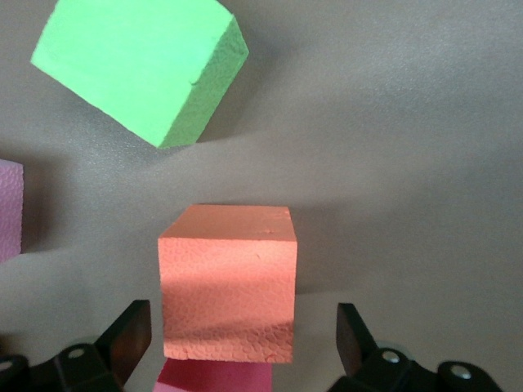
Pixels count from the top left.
**Am I right that the salmon-orange block at (229, 282) is wider than 9cm?
[A] No [B] Yes**
[A]

**Estimate depth: the salmon-orange block at (229, 282).
[A] 14cm [B] 39cm [C] 23cm**
[A]

